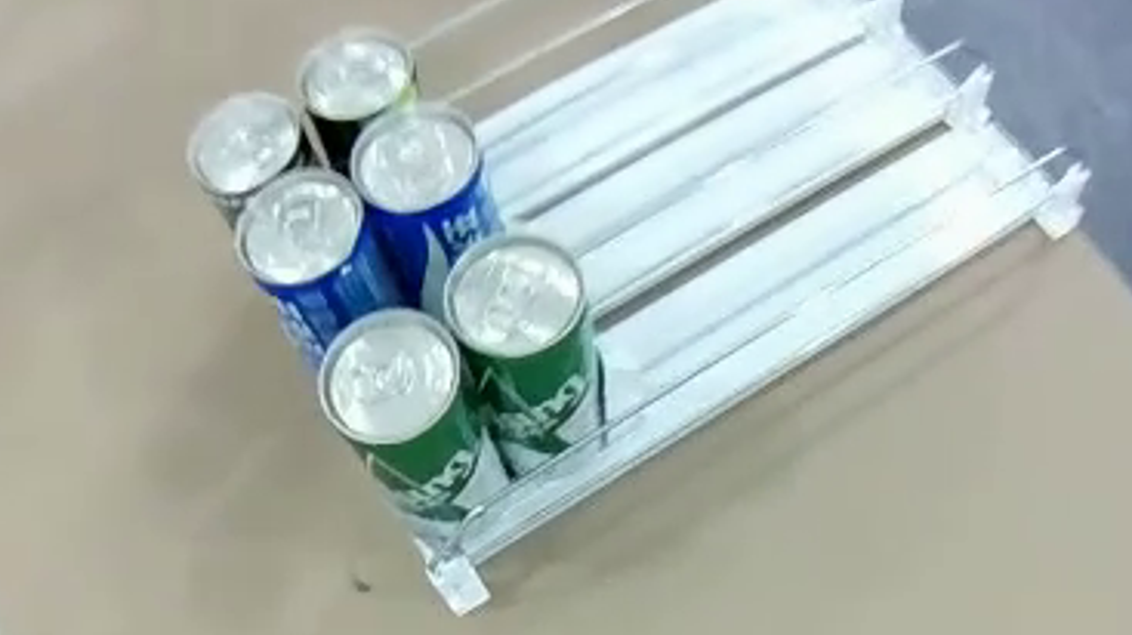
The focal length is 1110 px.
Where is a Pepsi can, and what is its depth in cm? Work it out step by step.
Location: (421, 164)
Opposite edges: (379, 230), (486, 183)
Span in pixels = √((486 − 379)² + (230 − 183)²) = 117 px
Physical span ≈ 4.6 cm
Depth = focal length × physical span ÷ span in pixels = 1110 × 4.6 ÷ 117 = 43.6 cm
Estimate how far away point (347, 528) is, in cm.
52.6
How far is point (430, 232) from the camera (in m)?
0.432
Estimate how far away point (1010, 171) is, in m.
0.549
